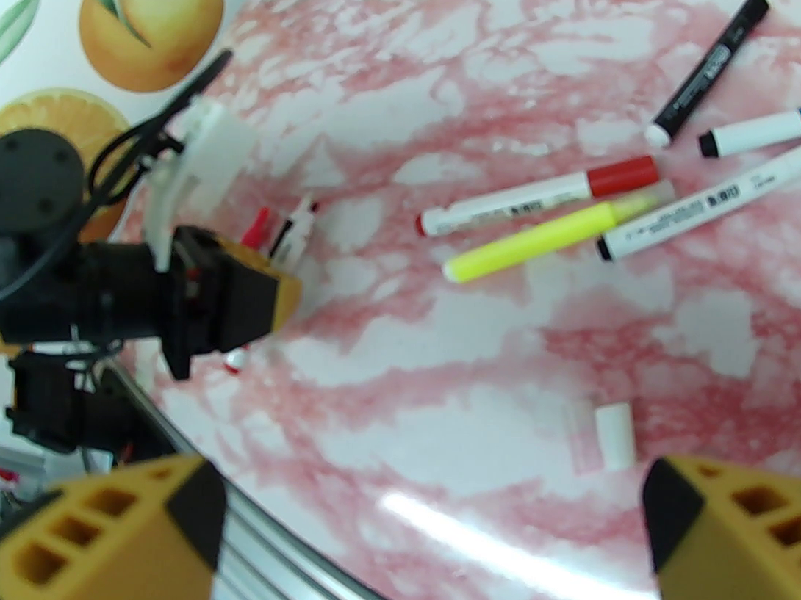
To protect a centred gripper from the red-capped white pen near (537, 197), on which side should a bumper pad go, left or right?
right
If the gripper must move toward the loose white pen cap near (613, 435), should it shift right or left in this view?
right
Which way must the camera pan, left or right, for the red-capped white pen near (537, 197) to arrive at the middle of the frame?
right
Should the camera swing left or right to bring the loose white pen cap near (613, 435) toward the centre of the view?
right
